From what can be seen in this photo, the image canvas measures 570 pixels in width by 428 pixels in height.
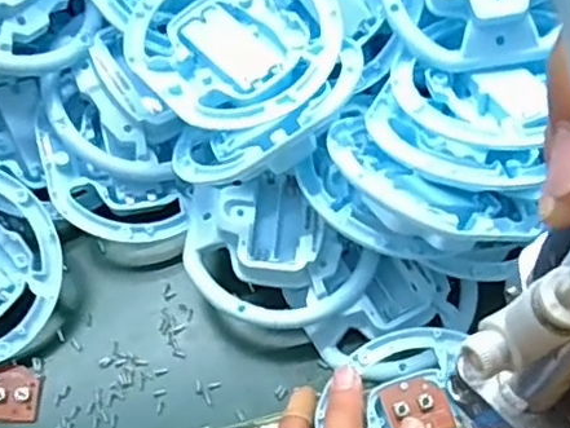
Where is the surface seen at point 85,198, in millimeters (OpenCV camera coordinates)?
(-107, -6, 411)

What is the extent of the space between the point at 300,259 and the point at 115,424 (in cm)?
12.8

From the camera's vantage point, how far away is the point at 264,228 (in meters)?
0.379

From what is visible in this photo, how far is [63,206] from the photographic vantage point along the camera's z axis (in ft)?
1.322

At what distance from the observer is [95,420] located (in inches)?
14.80

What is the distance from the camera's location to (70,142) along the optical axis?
41.0 centimetres

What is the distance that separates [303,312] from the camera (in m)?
0.372

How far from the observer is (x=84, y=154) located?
0.411 m

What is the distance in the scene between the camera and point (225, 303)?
0.372 metres

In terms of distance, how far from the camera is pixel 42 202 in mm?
400

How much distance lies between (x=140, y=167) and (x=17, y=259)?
3.20 inches

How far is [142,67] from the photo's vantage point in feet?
1.264

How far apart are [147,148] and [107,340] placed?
105 millimetres

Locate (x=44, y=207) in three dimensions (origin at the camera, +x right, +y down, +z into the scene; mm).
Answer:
(-125, -1, 399)

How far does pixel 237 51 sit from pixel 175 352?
158mm

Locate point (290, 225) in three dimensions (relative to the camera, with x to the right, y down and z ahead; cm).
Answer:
(0.3, 0.7, 38.1)

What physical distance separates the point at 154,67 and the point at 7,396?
18.4cm
